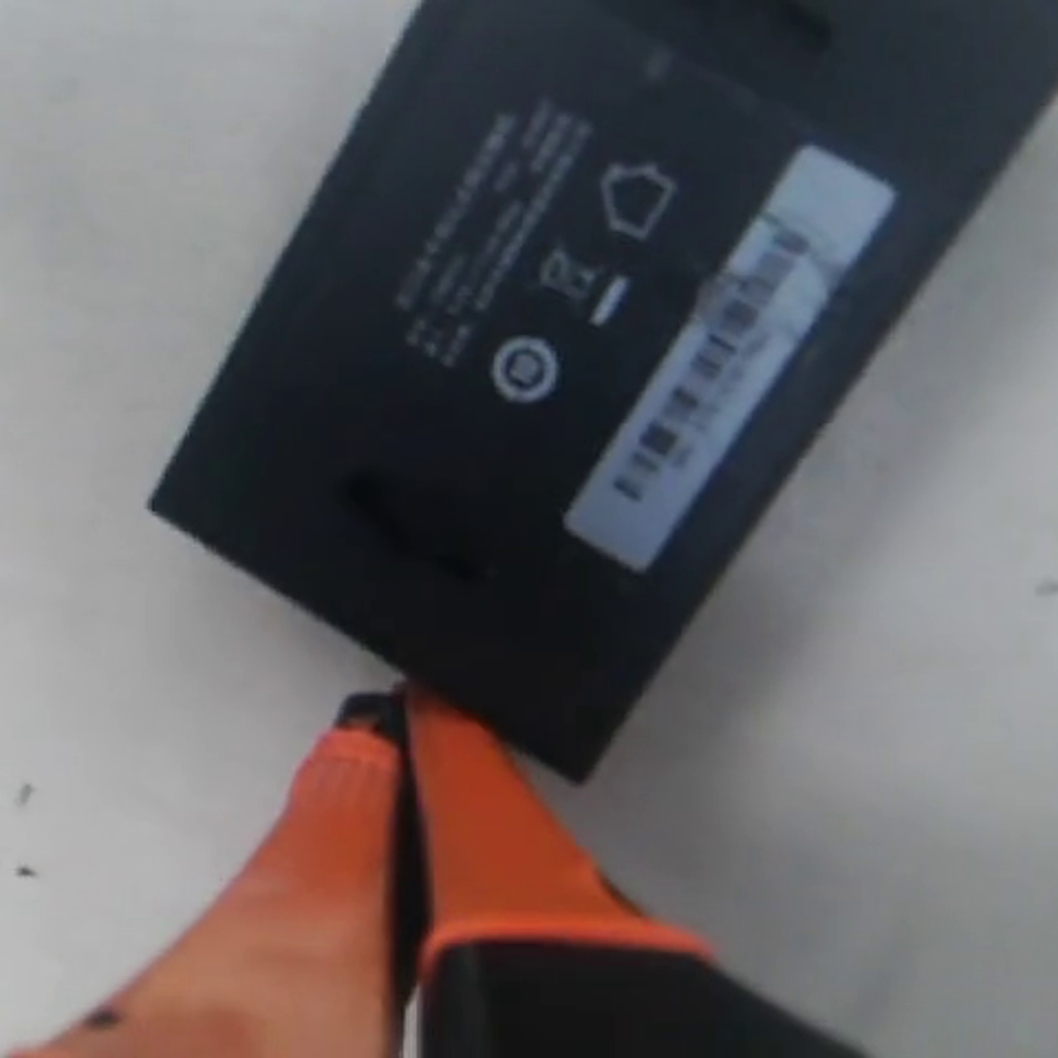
the white barcode label at (732,397) len (centimeters) = 4.1
point-to-point distance the white barcode label at (732,397)–the box at (574,375) (centimeters) = 1.4
